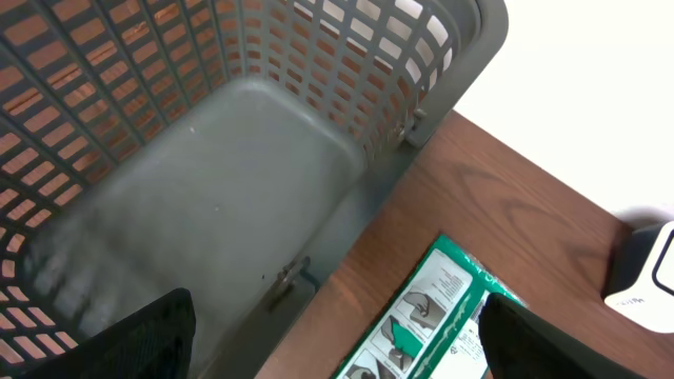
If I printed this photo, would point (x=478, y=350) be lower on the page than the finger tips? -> yes
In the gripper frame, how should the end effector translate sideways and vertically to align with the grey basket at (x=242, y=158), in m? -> left 0.128 meters and down 0.089 meters
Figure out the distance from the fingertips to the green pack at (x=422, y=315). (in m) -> 0.345 meters
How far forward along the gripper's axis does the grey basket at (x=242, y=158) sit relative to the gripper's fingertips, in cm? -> 35.1 centimeters
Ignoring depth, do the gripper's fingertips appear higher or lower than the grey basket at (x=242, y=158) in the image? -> lower
